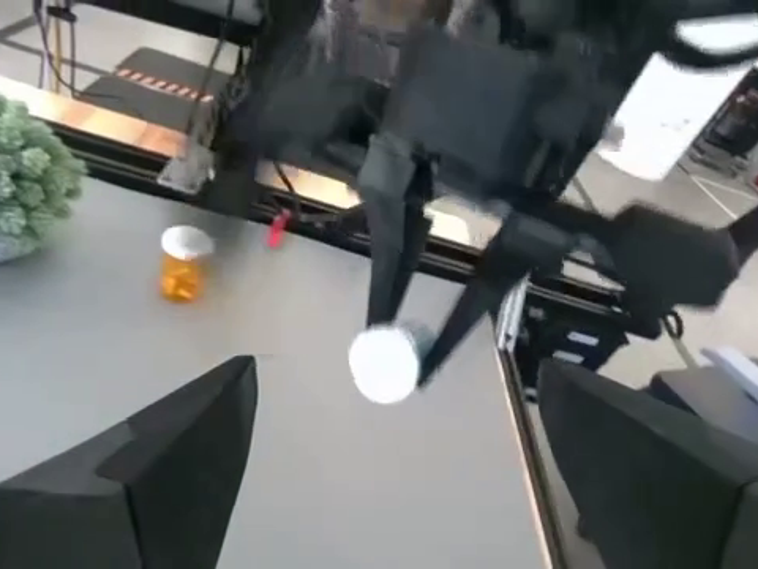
- Is it untrue that the round white cap at (x=382, y=350) is not left of the orange bottle at (x=185, y=242)?
Options: yes | no
- no
- To shift the view from the round white cap at (x=382, y=350) toward the orange bottle at (x=185, y=242), should the camera pan left or right?
Options: left | right
- left
